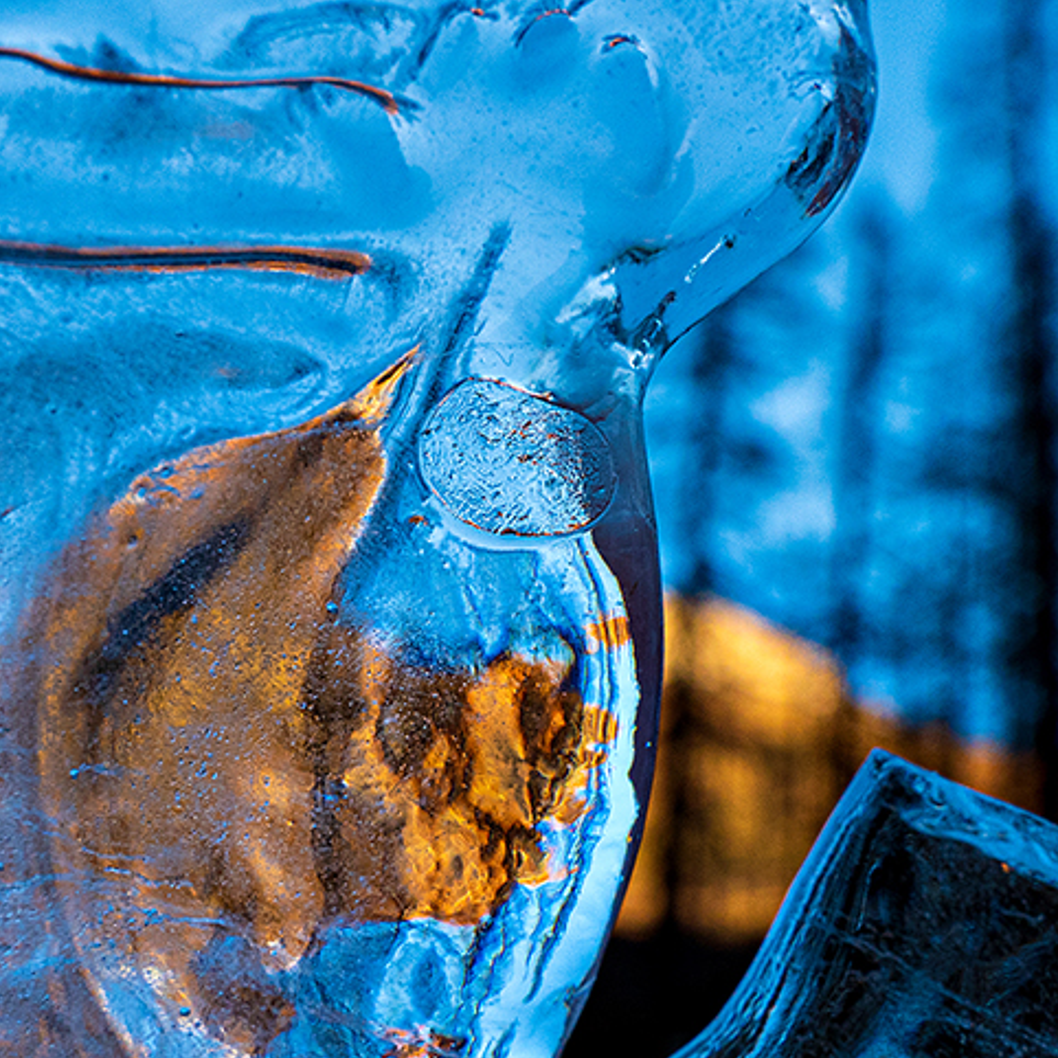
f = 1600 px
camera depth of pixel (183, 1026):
159 millimeters
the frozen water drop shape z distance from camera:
159 millimeters
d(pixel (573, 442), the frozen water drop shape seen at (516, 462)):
7 millimeters
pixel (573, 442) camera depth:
162 millimeters
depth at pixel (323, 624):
159 millimeters
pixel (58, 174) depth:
155 millimeters
